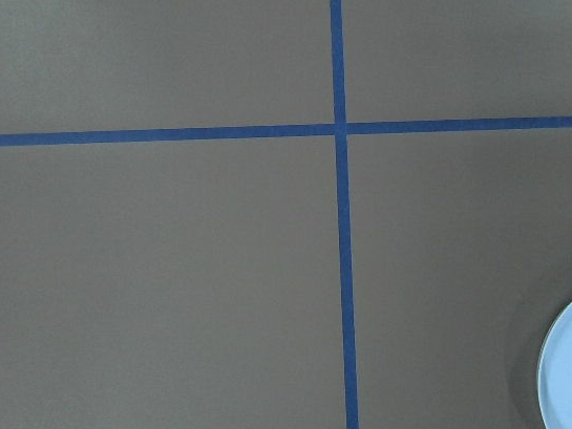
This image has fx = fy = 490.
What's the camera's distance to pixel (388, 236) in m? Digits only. 0.411
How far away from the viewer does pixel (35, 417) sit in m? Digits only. 0.409
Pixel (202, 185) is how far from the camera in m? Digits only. 0.418
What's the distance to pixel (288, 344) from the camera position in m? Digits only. 0.407
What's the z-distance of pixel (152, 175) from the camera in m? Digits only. 0.420
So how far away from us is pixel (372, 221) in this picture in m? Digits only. 0.412
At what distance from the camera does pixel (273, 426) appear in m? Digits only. 0.403
